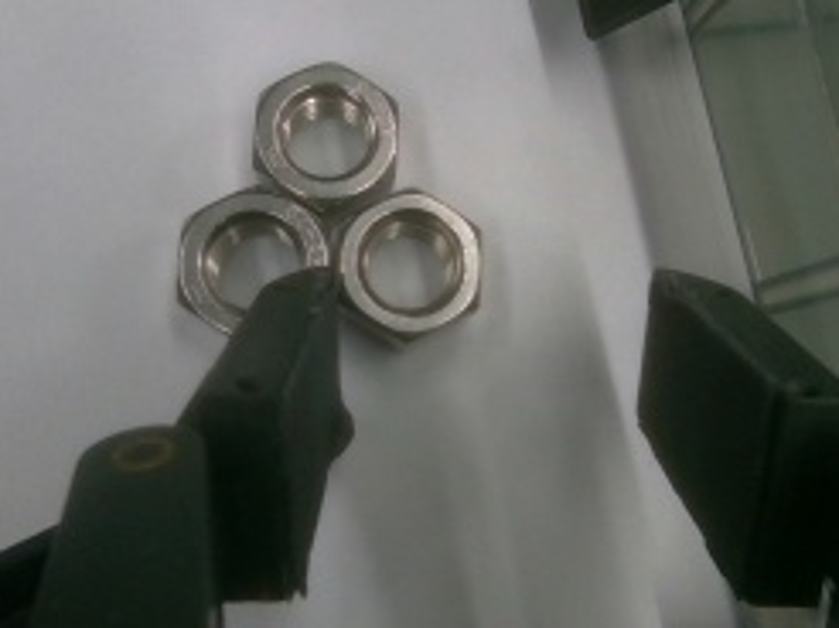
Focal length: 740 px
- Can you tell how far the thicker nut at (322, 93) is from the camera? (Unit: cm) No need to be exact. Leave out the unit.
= 11
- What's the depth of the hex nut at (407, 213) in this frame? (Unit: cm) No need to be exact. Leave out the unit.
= 11
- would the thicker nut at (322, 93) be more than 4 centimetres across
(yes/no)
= No
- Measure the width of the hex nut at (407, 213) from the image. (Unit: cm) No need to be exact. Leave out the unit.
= 2
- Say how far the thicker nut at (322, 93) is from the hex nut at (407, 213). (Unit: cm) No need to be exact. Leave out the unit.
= 2
